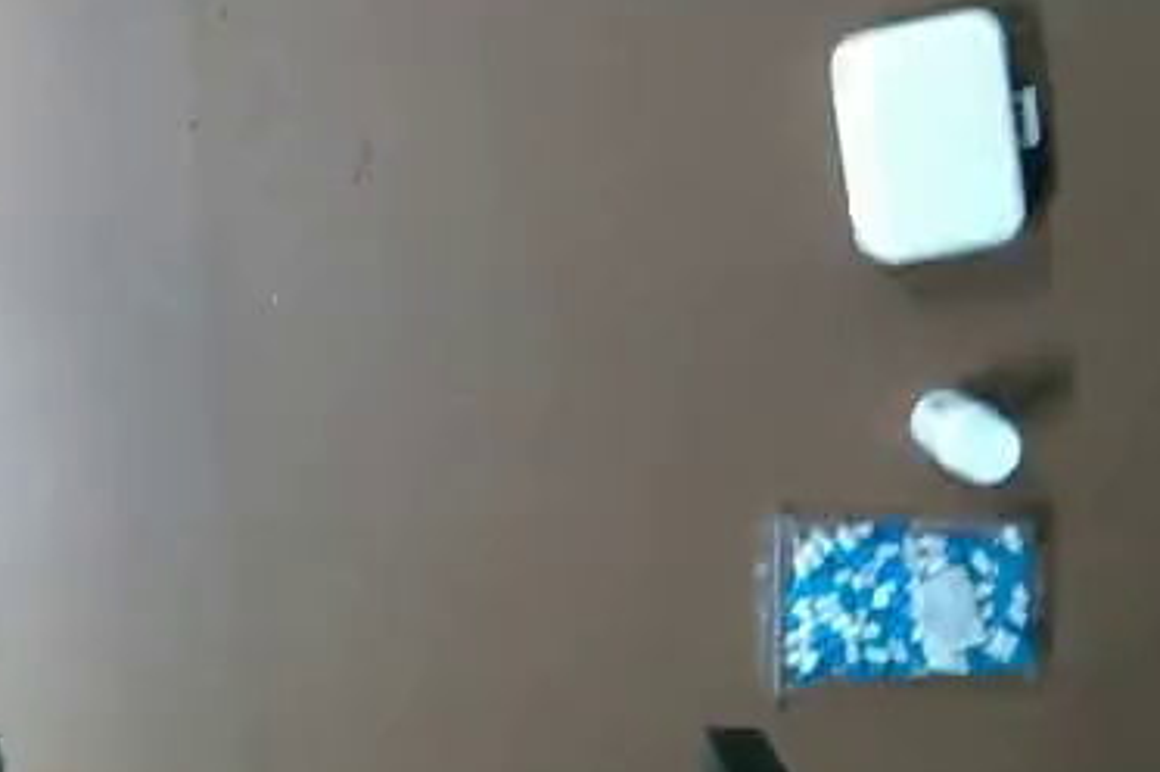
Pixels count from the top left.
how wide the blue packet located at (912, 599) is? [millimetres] roughly 85 millimetres
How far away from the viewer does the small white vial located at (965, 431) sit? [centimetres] I'd estimate 56.8 centimetres.
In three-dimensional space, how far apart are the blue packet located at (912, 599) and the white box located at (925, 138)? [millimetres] roughly 236 millimetres
